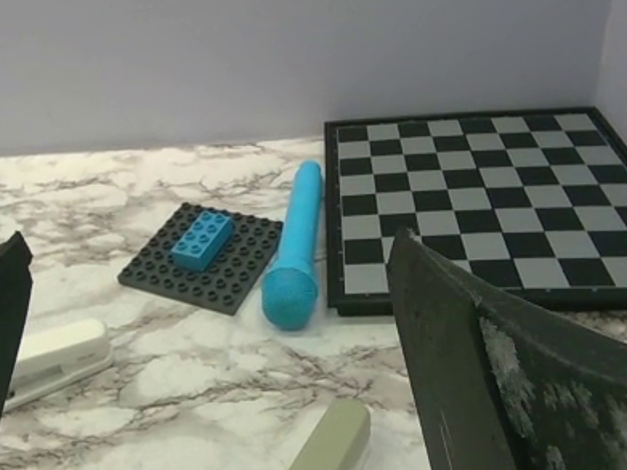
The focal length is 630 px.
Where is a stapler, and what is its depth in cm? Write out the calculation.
Location: (56, 358)
Opposite edges: (41, 332), (63, 387)
Apparent size = √((63 - 41)² + (387 - 332)²) = 59 px
Physical size ≈ 5.0 cm
Depth = focal length · physical size / apparent size = 630 · 5.0 / 59 = 53.4 cm
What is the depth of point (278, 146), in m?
0.794
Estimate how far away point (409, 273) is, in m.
0.132
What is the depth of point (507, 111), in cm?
75.4
